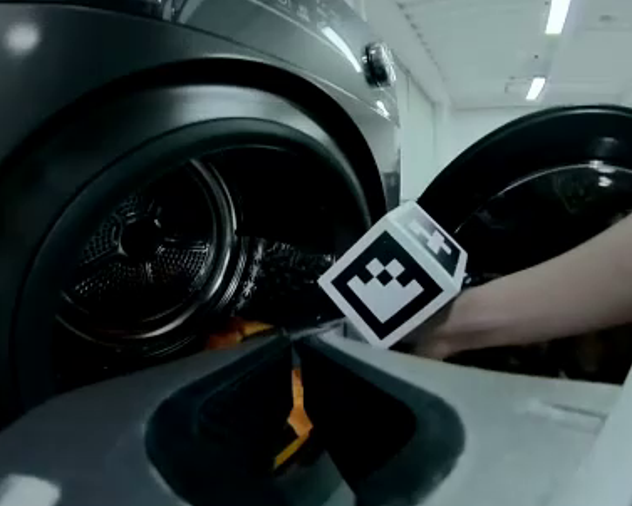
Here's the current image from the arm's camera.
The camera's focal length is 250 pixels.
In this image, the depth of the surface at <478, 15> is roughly 1.840 m.
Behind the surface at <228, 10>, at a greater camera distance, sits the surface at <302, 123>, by 0.084 m.
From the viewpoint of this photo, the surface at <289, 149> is 0.193 m away.
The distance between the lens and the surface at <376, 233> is 0.151 m.
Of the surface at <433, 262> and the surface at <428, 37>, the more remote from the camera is the surface at <428, 37>.
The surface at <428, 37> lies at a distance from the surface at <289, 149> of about 3.856 m.
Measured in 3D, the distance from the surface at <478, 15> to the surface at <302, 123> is 3.532 m.
